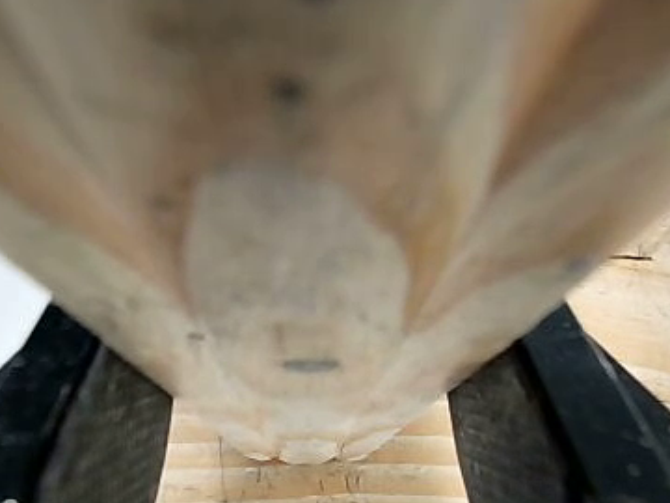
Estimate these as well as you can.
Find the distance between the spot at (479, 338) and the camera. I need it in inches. 2.6 in
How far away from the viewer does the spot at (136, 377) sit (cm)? 6.8 cm
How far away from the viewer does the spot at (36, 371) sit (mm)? 58 mm
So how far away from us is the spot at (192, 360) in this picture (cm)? 6.4 cm
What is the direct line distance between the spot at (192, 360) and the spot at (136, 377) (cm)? 1.0 cm
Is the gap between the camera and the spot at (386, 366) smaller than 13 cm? yes
